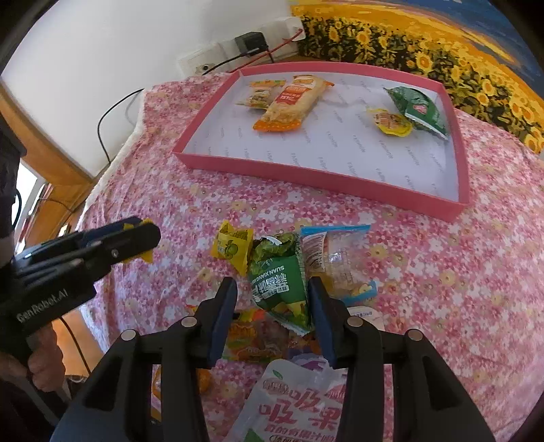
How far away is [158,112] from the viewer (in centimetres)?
27.5

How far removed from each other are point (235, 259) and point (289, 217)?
0.176 feet

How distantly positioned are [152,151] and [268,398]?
1.098 feet

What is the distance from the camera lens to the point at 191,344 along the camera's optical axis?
0.213ft

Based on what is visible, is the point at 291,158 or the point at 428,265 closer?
the point at 428,265

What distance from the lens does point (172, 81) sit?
0.251 m

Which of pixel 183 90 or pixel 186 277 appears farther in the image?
pixel 183 90

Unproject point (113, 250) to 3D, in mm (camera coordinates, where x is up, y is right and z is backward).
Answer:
(-13, -92, -95)

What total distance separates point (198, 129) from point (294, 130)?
11.8 cm

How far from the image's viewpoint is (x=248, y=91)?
0.254 metres

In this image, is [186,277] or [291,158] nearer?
[186,277]

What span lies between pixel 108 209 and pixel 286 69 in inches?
12.26

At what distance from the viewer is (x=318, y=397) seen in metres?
0.078

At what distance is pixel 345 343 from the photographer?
66 mm

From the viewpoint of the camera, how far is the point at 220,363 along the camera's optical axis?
125mm

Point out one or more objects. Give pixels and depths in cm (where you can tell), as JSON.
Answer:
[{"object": "green snack bag", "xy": [278, 282], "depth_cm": 10.7}, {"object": "white drink pouch", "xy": [299, 405], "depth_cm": 7.5}, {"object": "clear blue-edged bag", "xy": [340, 262]}]

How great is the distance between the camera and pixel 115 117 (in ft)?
0.996

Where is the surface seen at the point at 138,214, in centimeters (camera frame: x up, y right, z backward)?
(1.6, -15.8, -21.0)
